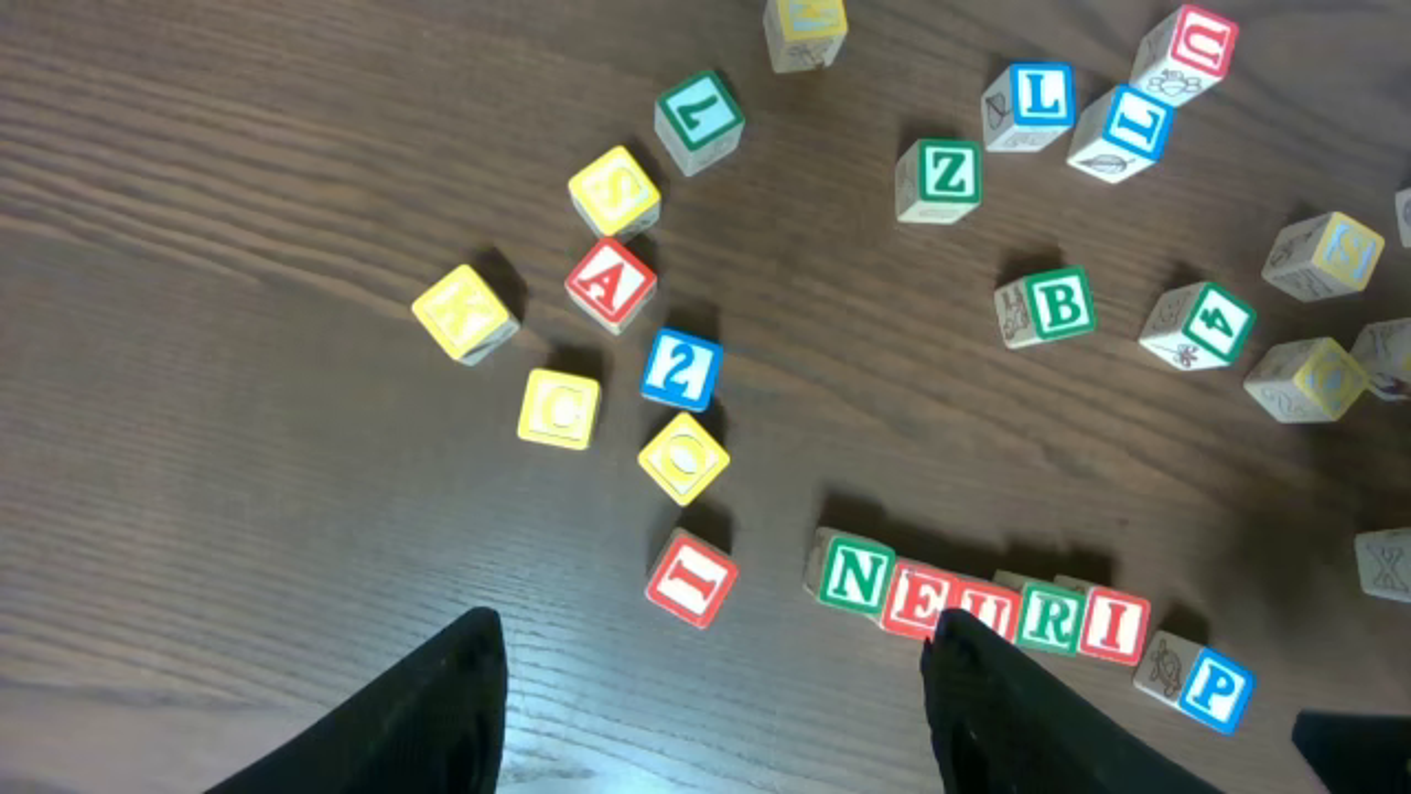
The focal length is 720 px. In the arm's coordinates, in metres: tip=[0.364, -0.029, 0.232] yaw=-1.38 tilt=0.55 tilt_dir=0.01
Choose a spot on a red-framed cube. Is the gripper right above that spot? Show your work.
Red-framed cube: at (693, 576)
Where the gripper would land: (650, 514)
Gap right in the picture ≈ 0.018 m
Gap up in the picture ≈ -0.024 m
Picture right, in the arm's axes = (cos(yaw), sin(yaw)) = (cos(-1.38), sin(-1.38)) = (0.190, -0.982)
Picture up, in the arm's axes = (-sin(yaw), cos(yaw)) = (0.982, 0.190)
Move = gap right × picture right + gap up × picture up = 0.018 × (0.190, -0.982) + (-0.024) × (0.982, 0.190) = (-0.020, -0.022) m
Goal = tip + move = (0.364, -0.029) + (-0.020, -0.022) = (0.344, -0.051) m
Distance to move = √((-0.020)² + (-0.022)²) = 0.030 m
Lined up (within 0.02 m)? 0.030 ≥ 0.02, so no
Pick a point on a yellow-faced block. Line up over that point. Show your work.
Yellow-faced block: at (684, 459)
Where the gripper would land: (650, 514)
Gap right in the picture ≈ 0.013 m
Gap up in the picture ≈ 0.025 m
Picture right, in the arm's axes = (cos(yaw), sin(yaw)) = (cos(-1.38), sin(-1.38)) = (0.190, -0.982)
Picture up, in the arm's axes = (-sin(yaw), cos(yaw)) = (0.982, 0.190)
Move = gap right × picture right + gap up × picture up = 0.013 × (0.190, -0.982) + 0.025 × (0.982, 0.190) = (0.027, -0.008) m
Goal = tip + move = (0.364, -0.029) + (0.027, -0.008) = (0.391, -0.037) m
Distance to move = √(0.027² + (-0.008)²) = 0.028 m
Lined up before moving (within 0.02 m)? 0.028 ≥ 0.02, so no
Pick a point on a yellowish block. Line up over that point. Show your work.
Yellowish block: at (614, 195)
Where the gripper would land: (650, 514)
Gap right in the picture ≈ -0.020 m
Gap up in the picture ≈ 0.139 m
Picture right, in the arm's axes = (cos(yaw), sin(yaw)) = (cos(-1.38), sin(-1.38)) = (0.190, -0.982)
Picture up, in the arm's axes = (-sin(yaw), cos(yaw)) = (0.982, 0.190)
Move = gap right × picture right + gap up × picture up = -0.020 × (0.190, -0.982) + 0.139 × (0.982, 0.190) = (0.133, 0.046) m
Goal = tip + move = (0.364, -0.029) + (0.133, 0.046) = (0.497, 0.017) m
Distance to move = √(0.133² + 0.046²) = 0.141 m
Lined up before moving (within 0.02 m)? 0.141 ≥ 0.02, so no
